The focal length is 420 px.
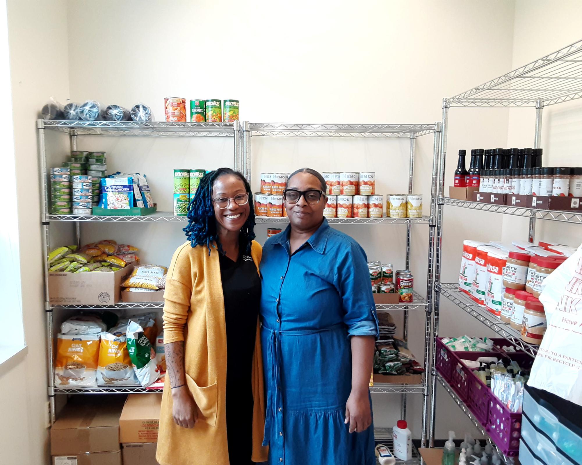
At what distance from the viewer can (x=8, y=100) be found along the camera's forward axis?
79.0 inches

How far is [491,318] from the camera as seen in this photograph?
180cm

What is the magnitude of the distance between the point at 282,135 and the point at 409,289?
4.03 ft

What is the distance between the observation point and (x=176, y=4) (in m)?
2.57

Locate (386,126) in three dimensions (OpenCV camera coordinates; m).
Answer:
(0.54, -0.60, 2.37)

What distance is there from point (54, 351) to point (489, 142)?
296cm

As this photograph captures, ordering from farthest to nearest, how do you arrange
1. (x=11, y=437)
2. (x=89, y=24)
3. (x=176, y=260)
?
(x=89, y=24), (x=11, y=437), (x=176, y=260)

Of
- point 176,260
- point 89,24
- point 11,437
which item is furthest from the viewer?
point 89,24

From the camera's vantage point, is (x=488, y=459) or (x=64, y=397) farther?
(x=64, y=397)

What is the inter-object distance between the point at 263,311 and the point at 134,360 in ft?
3.46

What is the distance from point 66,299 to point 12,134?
892 mm

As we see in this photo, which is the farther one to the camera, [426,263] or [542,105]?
[426,263]

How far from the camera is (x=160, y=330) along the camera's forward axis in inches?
106

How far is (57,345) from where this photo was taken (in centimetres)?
242

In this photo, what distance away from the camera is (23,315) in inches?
83.9

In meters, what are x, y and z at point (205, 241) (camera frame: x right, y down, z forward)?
(-0.33, 0.03, 1.65)

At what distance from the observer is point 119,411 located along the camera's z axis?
2.47 metres

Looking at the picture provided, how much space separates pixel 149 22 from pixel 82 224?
133cm

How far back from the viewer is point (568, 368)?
1214 mm

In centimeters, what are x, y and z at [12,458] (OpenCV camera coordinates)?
(-135, 110, 205)

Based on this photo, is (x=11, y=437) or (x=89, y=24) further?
(x=89, y=24)

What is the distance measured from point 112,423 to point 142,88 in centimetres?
198

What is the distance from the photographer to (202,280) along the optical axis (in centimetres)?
163
